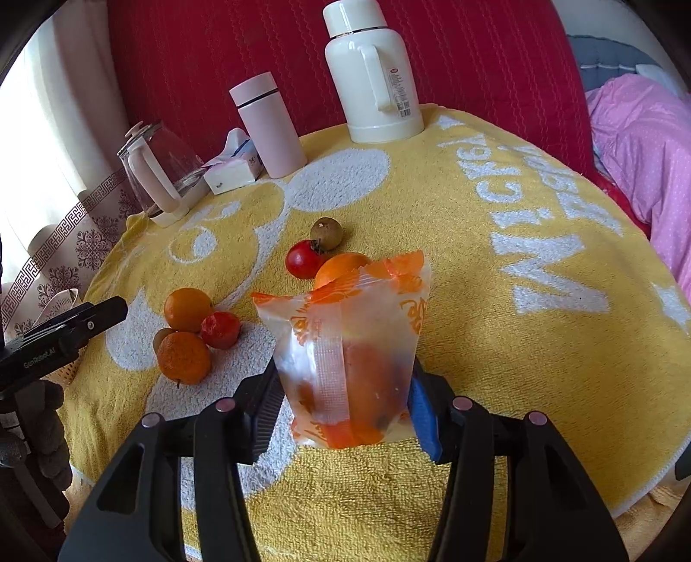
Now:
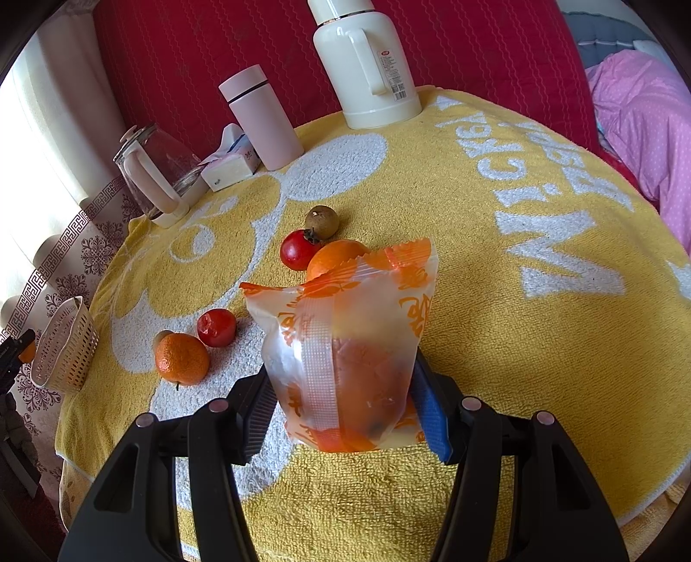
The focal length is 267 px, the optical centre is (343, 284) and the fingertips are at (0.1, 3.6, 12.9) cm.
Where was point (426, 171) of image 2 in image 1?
[426, 191]
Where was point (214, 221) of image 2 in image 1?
[216, 225]
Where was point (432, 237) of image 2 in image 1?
[431, 254]
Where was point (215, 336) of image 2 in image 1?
[219, 337]
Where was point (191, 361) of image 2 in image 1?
[194, 360]
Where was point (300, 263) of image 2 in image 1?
[306, 272]
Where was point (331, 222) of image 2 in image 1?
[335, 234]
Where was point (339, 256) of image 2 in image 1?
[344, 267]
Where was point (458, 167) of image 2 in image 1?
[457, 188]
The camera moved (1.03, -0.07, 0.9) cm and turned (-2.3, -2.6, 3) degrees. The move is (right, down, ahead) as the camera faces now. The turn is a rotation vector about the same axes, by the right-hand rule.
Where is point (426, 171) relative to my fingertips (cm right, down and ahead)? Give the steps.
Same point in image 1: (426, 191)
Lens distortion: too large to triangulate
Depth by eye ≈ 21.7 cm
Right of the camera ≈ 7.5 cm
Down from the camera ≈ -10.2 cm
Offset = (right, down, depth) − fingertips = (7.5, -10.2, 21.7) − (0.1, 3.6, 12.9) = (7.4, -13.8, 8.8) cm
If I closed now, would that point be between the fingertips? no
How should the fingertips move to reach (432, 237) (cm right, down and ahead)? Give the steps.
Same point in image 1: (431, 254)
Lens distortion: small
With the camera's turn undone = (431, 254) rotated by (2.3, 2.6, -3) degrees = (443, 238)
Disparity in x = 443 − 432 = 11 px
Pixels from centre = 443 − 343 = 100 px
Depth = (focal length × move right − pixels from centre × move ahead) ÷ disparity = (267 × 1.03 − 100 × 0.9) ÷ 11 = (275.01 − 90) ÷ 11 = 185.01 ÷ 11 = 16.8 cm
Right of the camera ≈ 5.9 cm
Down from the camera ≈ -3.2 cm
Offset = (right, down, depth) − fingertips = (5.9, -3.2, 16.8) − (0.1, 3.6, 12.9) = (5.8, -6.8, 3.9) cm
If I closed now, would that point be between the fingertips? no
